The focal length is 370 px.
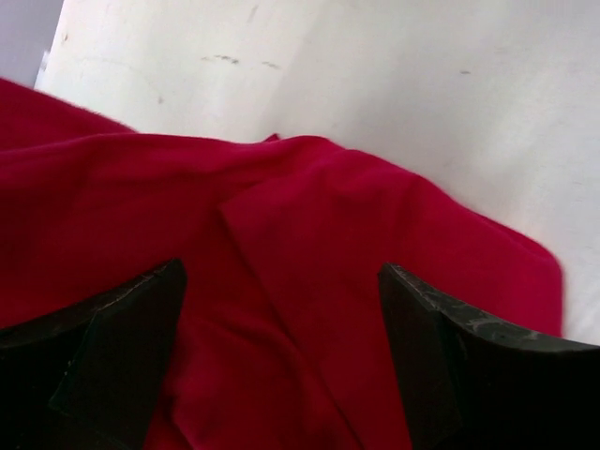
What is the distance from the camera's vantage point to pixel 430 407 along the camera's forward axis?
94 mm

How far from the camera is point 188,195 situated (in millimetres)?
193

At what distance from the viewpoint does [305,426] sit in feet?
0.620

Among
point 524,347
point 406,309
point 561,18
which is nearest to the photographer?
point 524,347

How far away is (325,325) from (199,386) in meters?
0.072

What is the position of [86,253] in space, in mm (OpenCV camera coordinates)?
(-93, 11, 165)

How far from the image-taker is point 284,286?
199 mm

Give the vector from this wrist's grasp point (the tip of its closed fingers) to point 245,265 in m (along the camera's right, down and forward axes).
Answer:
(-0.021, 0.003, 0.051)

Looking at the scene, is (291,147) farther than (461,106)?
Yes

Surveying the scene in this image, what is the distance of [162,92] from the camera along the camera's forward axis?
0.914 feet

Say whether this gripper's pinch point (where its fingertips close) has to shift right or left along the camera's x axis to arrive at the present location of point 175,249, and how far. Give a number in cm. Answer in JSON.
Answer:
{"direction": "left", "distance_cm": 5.5}

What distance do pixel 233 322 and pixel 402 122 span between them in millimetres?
137

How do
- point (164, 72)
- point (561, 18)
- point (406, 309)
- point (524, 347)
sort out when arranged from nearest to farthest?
1. point (524, 347)
2. point (406, 309)
3. point (561, 18)
4. point (164, 72)

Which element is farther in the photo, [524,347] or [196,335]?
[196,335]

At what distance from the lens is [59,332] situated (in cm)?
7.7

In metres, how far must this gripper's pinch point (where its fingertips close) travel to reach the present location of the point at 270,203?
0.059

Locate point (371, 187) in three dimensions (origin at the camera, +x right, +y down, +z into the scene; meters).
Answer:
(0.040, -0.021, 0.189)

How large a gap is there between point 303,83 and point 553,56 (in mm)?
122

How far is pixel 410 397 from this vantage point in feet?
0.363

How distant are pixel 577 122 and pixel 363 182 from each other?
0.093m

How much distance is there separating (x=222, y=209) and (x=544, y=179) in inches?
6.01

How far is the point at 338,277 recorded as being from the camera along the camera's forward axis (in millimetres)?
195

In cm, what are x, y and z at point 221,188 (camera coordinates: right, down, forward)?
(-3.9, -2.2, 20.2)

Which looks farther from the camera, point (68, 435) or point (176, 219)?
point (176, 219)

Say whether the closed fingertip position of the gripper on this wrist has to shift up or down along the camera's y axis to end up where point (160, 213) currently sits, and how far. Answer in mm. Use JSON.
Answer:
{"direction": "up", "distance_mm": 24}

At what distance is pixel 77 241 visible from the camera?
16.4 cm

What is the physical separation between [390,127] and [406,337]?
0.116 meters
